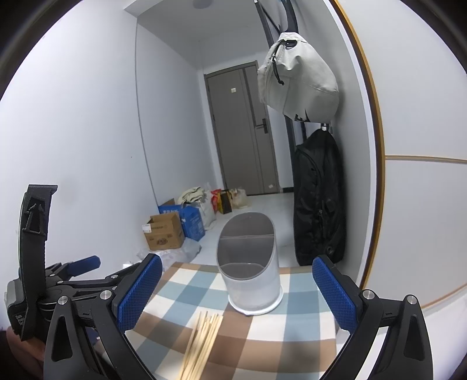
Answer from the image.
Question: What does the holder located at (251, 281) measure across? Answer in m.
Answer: 0.104 m

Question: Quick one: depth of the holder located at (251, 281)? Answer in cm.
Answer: 26.8 cm

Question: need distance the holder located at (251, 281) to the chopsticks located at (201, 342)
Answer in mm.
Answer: 153 mm

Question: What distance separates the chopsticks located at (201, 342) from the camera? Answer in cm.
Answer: 24.5 cm

